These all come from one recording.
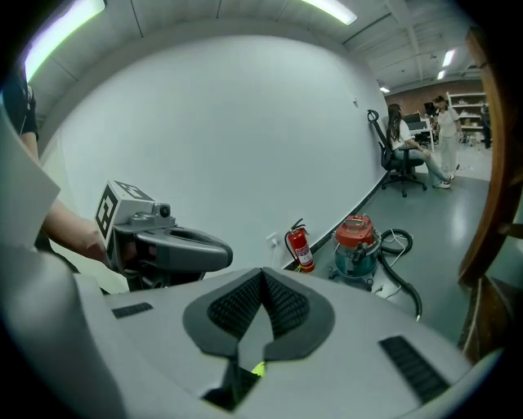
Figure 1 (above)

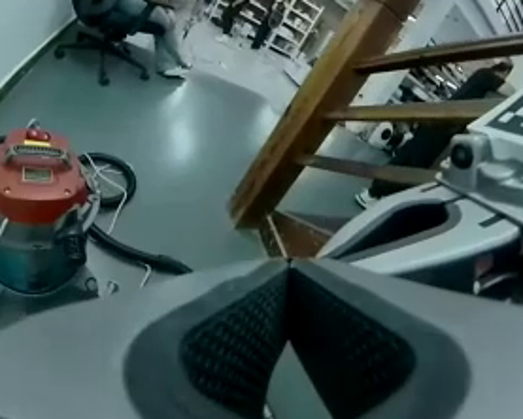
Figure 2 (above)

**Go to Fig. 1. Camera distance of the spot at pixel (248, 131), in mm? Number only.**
729

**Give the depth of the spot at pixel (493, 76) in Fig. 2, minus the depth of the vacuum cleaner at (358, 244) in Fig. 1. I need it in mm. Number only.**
789

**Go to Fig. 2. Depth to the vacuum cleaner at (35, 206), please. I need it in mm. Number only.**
497

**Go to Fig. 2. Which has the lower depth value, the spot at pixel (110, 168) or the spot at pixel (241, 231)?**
spot at pixel (110, 168)

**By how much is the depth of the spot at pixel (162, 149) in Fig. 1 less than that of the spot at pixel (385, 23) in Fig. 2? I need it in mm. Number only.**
230

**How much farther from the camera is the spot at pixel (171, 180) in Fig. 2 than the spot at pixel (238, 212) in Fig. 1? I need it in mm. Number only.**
612

